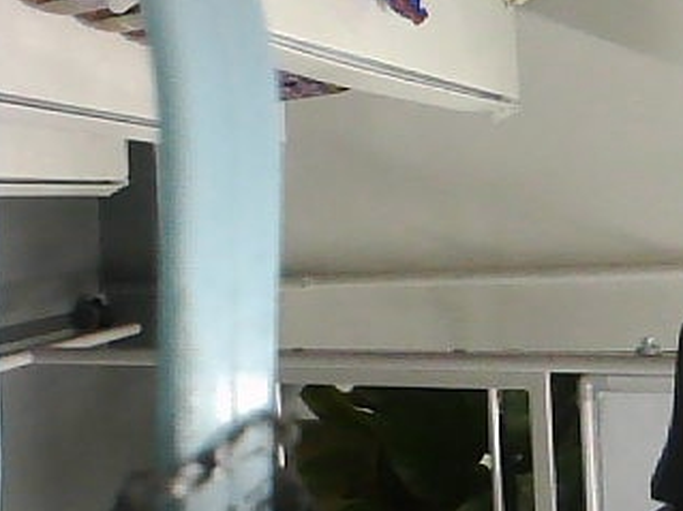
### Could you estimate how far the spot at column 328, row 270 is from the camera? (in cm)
163.6 cm

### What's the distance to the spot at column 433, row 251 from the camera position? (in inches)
62.2 in

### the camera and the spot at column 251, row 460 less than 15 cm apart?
Yes

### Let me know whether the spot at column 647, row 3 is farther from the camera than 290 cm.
No

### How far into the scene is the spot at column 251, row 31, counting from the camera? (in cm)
9.4 cm

